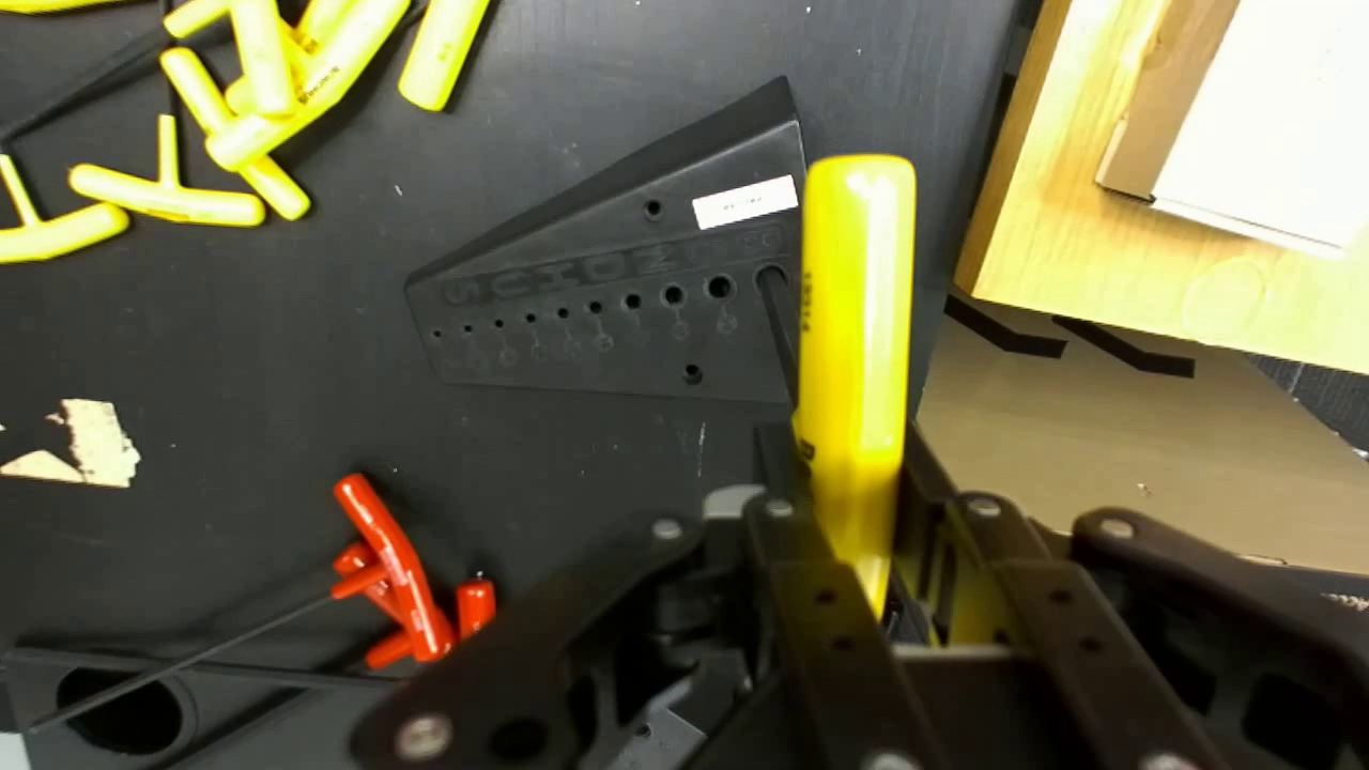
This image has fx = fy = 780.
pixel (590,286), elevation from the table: 3.1 cm
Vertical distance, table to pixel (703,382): 4.0 cm
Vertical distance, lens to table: 37.7 cm
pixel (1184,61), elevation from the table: 5.4 cm
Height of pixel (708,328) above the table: 4.1 cm
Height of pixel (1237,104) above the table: 7.2 cm
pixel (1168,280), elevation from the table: 2.9 cm
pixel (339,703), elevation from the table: 0.0 cm
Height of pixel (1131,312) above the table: 2.9 cm
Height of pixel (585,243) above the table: 3.1 cm
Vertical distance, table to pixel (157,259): 0.0 cm
